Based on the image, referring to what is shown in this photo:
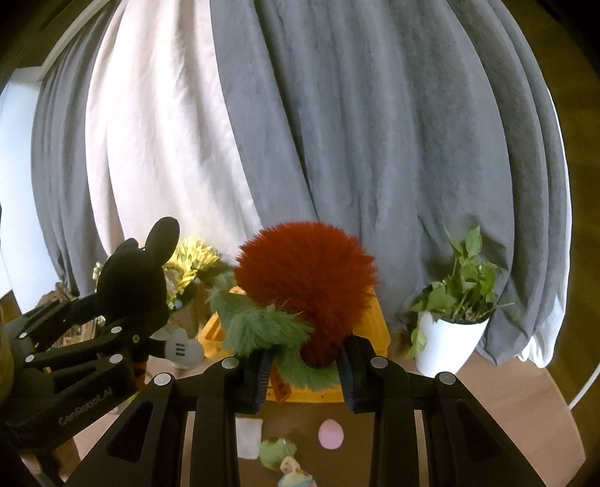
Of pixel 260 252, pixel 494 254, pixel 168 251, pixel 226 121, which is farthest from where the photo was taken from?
pixel 226 121

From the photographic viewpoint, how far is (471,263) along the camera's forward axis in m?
0.30

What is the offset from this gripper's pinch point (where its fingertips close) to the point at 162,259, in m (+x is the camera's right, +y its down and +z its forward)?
(-0.095, -0.035, 0.004)

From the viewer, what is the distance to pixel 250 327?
8.9 cm

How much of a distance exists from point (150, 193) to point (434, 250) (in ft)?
2.11

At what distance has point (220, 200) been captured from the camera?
432 mm

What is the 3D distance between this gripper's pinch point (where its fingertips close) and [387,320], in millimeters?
426

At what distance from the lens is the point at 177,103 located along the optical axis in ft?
1.08

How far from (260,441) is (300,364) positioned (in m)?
0.31

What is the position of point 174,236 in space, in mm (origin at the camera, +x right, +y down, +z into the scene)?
(-87, -14, 138)

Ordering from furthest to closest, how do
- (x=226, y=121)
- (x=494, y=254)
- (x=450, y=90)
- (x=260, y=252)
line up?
(x=226, y=121) > (x=494, y=254) > (x=450, y=90) > (x=260, y=252)

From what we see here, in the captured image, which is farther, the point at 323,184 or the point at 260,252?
the point at 323,184

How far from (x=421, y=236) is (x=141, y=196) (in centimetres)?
64.1

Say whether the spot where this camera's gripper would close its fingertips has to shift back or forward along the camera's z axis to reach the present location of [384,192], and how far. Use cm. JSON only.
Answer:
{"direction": "forward", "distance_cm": 22.1}

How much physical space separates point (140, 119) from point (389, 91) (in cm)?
51.4

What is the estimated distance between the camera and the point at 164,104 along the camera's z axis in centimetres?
34.8

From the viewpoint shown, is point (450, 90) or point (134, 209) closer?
point (450, 90)

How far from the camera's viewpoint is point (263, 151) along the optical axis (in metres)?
0.38

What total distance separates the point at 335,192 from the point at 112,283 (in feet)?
1.21

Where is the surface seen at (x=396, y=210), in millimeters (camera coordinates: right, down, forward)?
(155, -78, 358)

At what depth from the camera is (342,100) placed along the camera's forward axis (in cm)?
34.2

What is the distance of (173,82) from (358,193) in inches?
17.82

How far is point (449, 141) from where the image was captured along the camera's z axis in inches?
12.26

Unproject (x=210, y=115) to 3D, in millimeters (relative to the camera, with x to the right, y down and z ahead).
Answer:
(-202, -310, 405)

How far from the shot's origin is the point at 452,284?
32.5 centimetres

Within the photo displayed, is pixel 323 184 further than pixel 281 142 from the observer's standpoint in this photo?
Yes

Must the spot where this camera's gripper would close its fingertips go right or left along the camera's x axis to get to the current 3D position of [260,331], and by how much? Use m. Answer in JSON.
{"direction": "left", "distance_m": 0.018}
